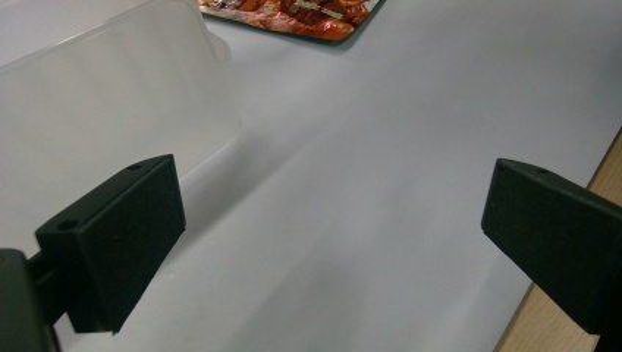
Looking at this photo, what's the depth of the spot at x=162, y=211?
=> Roughly 76 mm
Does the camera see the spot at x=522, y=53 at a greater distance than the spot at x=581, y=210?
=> Yep
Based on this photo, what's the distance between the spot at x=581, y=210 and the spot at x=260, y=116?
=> Roughly 174 mm
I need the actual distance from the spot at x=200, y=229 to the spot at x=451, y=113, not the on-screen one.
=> Roughly 163 mm
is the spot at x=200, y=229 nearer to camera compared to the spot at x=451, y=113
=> Yep
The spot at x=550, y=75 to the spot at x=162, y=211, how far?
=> Roughly 250 mm
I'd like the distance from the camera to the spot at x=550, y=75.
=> Roughly 212 mm
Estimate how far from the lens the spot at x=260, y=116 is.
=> Roughly 208 mm
